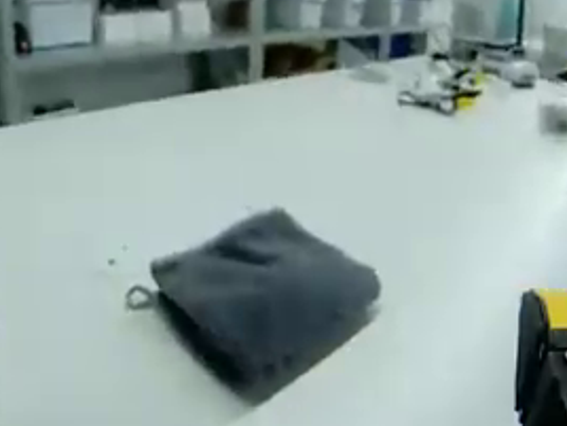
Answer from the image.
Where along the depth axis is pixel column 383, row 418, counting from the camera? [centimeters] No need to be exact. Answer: 36 centimeters.
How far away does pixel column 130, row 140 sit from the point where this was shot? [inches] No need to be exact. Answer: 35 inches, roughly.
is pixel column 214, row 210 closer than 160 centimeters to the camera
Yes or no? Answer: yes
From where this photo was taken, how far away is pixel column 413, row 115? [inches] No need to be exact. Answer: About 45 inches from the camera.
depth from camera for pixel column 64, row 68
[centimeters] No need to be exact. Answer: Its depth is about 239 centimeters.
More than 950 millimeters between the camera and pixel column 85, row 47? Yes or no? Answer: yes
